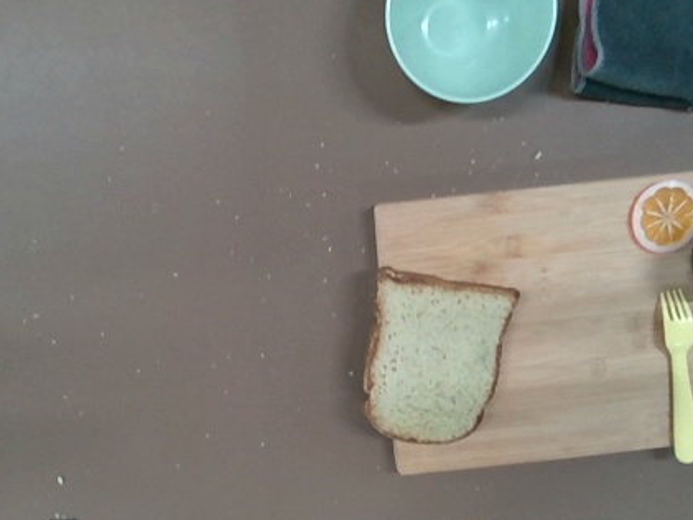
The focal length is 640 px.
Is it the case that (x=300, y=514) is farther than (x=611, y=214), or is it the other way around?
(x=300, y=514)

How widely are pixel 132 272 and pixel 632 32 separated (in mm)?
435

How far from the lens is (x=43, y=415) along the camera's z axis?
1.792 feet

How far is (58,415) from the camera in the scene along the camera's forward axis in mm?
547

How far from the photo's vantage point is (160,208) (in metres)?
0.53

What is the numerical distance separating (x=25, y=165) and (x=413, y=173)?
318 millimetres

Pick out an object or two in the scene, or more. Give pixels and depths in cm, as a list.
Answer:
- board (575, 356): 54.9 cm

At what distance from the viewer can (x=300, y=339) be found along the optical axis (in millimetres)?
549

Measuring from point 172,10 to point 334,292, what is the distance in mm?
258

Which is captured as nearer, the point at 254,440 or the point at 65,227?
the point at 65,227

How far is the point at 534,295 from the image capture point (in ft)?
1.77

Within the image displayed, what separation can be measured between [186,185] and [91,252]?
0.327ft

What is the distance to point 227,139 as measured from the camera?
52.0 centimetres

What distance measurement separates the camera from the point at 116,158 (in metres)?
0.52

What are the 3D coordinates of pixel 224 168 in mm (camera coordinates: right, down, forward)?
(-100, -74, 523)

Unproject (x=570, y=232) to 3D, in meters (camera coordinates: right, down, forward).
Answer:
(0.182, -0.021, 0.532)

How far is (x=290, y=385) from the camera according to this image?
0.56 m

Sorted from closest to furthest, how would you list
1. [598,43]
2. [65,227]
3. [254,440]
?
[598,43], [65,227], [254,440]
